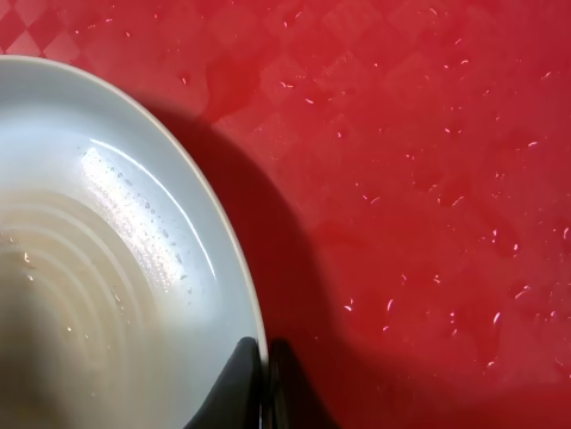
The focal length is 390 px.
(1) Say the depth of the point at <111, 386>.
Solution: Depth: 11.2 cm.
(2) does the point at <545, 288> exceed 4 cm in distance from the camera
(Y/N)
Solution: Y
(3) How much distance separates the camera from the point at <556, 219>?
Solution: Roughly 9.3 cm.
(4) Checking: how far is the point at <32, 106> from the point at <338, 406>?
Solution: Straight line: 12.8 cm.
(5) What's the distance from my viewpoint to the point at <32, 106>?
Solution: Depth: 11.8 cm.
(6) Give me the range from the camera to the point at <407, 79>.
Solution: I'd say 10.3 cm.
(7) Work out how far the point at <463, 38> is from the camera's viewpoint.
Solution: Somewhere near 10.1 cm.
